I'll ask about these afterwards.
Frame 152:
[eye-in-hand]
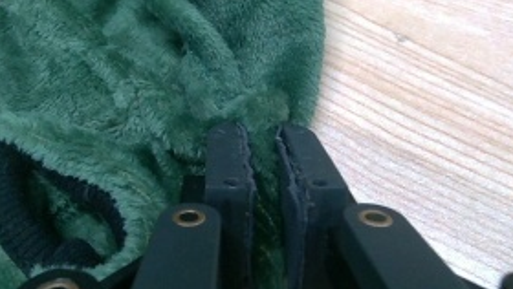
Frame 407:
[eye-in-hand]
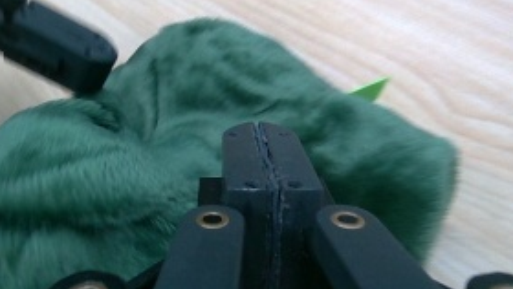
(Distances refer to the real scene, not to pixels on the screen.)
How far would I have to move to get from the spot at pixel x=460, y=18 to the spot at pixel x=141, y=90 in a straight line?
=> About 188 millimetres.
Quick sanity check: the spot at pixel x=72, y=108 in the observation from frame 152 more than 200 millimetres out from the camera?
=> Nope.
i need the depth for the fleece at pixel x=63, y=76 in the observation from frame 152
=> About 101 millimetres.
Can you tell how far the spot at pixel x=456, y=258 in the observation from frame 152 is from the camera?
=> About 106 millimetres.
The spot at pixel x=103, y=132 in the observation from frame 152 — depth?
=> About 91 millimetres.
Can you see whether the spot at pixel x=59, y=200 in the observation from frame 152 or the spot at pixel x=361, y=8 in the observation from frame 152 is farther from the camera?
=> The spot at pixel x=361, y=8 in the observation from frame 152.
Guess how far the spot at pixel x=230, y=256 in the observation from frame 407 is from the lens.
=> About 61 millimetres.
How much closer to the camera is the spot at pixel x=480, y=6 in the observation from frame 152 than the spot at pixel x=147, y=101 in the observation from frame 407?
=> 39 millimetres.
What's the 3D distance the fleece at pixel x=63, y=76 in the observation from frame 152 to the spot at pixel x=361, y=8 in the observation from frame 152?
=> About 98 millimetres.
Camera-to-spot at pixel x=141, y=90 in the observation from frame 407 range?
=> About 176 millimetres.
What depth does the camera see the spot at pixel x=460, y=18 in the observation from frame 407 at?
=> About 239 millimetres.
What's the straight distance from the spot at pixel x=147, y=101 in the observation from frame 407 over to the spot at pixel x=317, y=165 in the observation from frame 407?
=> About 90 millimetres.
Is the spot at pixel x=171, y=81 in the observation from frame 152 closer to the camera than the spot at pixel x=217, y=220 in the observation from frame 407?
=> Nope.
